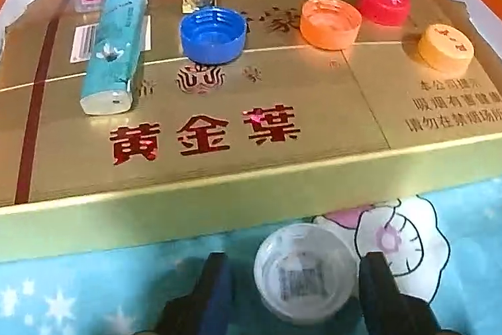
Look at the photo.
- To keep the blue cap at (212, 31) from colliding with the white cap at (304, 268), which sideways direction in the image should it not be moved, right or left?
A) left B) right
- B
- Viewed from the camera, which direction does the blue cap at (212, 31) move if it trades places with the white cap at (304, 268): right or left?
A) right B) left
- A
